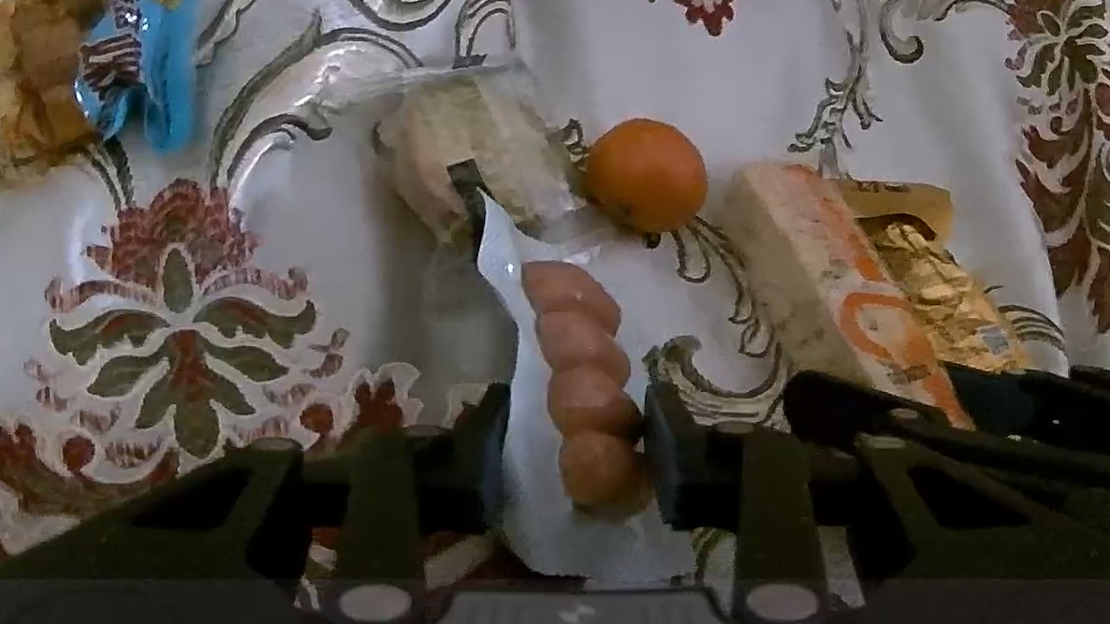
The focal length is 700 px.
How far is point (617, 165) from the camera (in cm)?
20.8
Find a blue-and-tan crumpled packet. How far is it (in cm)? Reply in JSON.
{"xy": [49, 71], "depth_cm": 13.7}
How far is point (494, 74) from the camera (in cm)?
19.8
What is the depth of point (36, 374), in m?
0.119
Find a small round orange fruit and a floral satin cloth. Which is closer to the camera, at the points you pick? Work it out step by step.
Small round orange fruit: at (648, 175), depth ≈ 20.8 cm
Floral satin cloth: at (667, 32), depth ≈ 24.7 cm
Comparison: 20.8 < 24.7
Answer: small round orange fruit
